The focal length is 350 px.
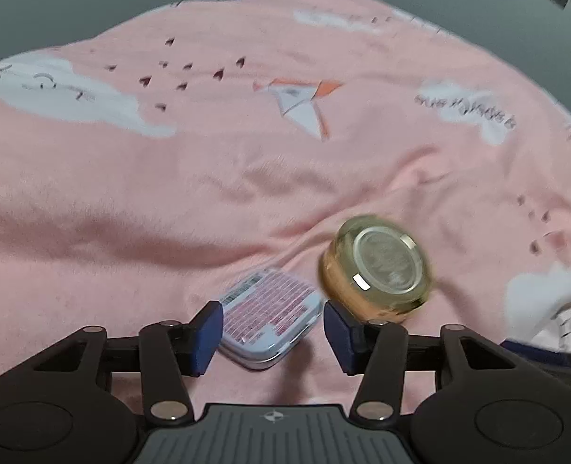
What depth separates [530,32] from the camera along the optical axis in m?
1.335

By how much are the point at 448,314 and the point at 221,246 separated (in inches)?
6.45

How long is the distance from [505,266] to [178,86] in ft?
1.124

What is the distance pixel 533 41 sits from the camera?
1357 mm

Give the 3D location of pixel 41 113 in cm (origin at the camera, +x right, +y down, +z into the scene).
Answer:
(-12.8, -6.2, 14.4)

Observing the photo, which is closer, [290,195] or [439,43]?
[290,195]

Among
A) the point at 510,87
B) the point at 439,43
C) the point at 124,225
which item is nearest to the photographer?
the point at 124,225

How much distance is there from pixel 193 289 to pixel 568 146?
637mm

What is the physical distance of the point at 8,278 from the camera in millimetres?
101

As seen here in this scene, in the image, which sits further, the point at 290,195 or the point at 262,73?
the point at 262,73

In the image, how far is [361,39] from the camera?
19.80 inches

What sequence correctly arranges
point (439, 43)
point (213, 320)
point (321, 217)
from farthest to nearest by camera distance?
point (439, 43), point (321, 217), point (213, 320)

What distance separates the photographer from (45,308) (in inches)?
4.28

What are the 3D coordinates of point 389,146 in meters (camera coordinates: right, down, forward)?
(0.098, -0.080, 0.314)

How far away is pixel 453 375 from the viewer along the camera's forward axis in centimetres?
7.0

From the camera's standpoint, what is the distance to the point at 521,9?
1.274 meters

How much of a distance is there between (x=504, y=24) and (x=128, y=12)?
6.182 ft

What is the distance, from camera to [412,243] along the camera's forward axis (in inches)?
9.29

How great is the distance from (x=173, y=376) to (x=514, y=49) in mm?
2161

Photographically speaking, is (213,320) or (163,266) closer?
(213,320)

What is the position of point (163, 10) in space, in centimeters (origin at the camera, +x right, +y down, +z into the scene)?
(-19.0, -34.9, 44.7)

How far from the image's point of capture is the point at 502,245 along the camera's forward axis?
0.825 feet

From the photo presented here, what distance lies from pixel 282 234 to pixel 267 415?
6.95 inches
